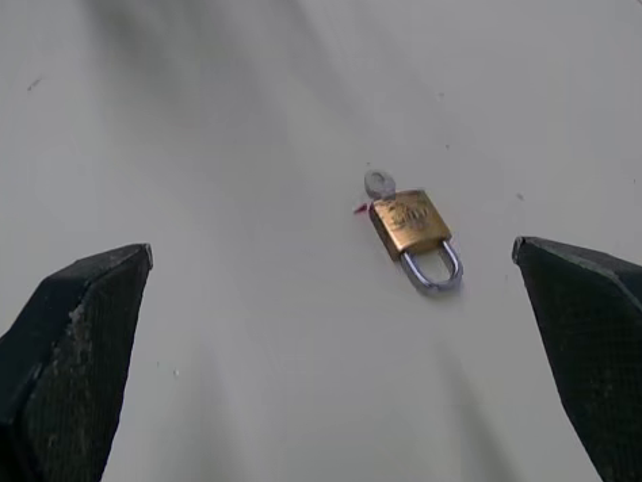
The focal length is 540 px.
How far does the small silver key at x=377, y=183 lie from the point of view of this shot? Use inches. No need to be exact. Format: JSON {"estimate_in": 9}
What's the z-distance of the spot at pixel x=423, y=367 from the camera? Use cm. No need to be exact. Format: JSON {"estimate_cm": 18}
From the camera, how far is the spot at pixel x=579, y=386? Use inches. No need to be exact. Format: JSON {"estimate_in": 3}
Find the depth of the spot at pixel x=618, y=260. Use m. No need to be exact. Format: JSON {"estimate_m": 0.09}
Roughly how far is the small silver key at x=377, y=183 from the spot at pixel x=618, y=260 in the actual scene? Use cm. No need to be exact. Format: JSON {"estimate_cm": 14}
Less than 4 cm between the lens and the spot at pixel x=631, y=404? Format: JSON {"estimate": false}
